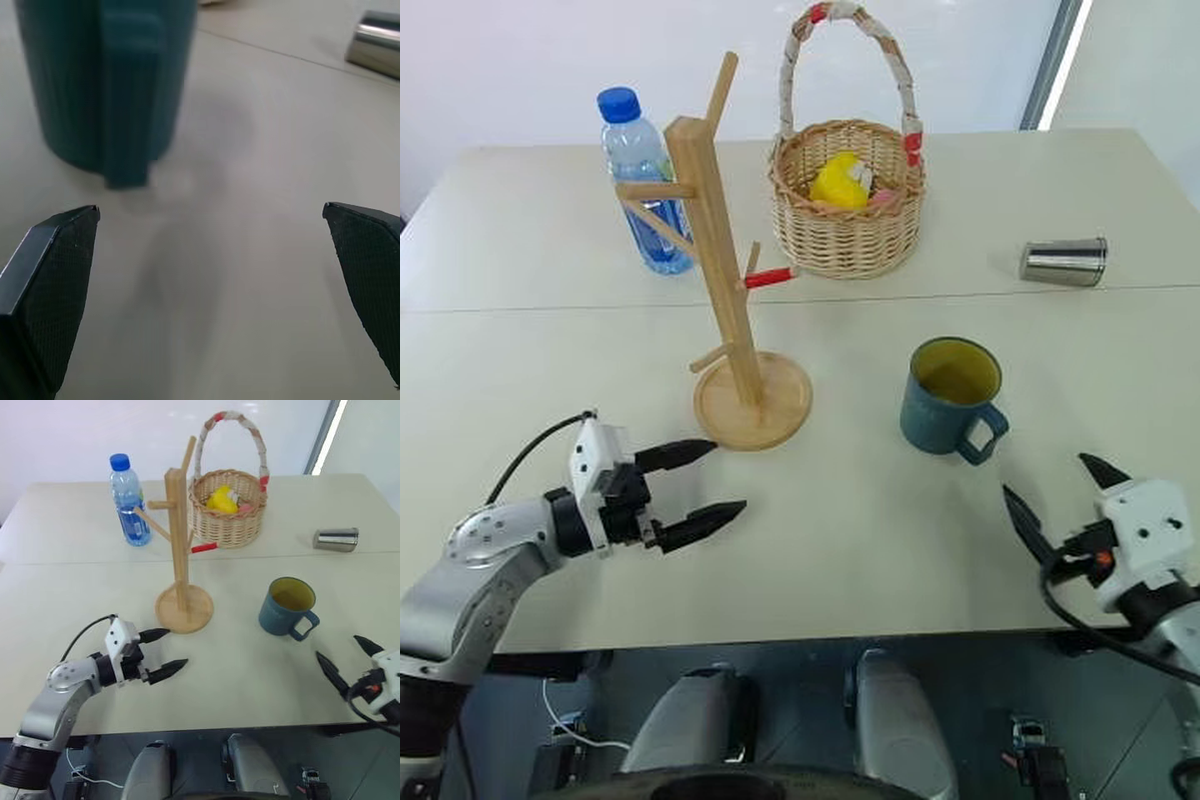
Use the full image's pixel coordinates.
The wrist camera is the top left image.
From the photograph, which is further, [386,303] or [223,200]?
[223,200]

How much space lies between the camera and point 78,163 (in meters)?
0.156

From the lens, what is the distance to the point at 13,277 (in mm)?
60

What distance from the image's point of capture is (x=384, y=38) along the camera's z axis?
11.45 inches

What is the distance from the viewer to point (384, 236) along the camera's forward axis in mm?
76

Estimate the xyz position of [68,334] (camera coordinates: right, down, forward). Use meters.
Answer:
(-0.029, 0.030, 0.071)

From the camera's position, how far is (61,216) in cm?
8.5

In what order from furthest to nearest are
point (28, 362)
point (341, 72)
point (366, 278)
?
1. point (341, 72)
2. point (366, 278)
3. point (28, 362)

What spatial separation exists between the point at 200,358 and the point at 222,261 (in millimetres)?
40

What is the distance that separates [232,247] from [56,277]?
0.087m

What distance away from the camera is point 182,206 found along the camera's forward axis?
0.154 meters

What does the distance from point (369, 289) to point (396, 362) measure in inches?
0.64

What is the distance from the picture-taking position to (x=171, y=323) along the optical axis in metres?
0.115

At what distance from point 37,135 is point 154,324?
12.3 cm

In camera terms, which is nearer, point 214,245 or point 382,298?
point 382,298

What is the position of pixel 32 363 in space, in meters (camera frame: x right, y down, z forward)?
(-0.031, 0.030, 0.059)

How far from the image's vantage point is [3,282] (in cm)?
5.9
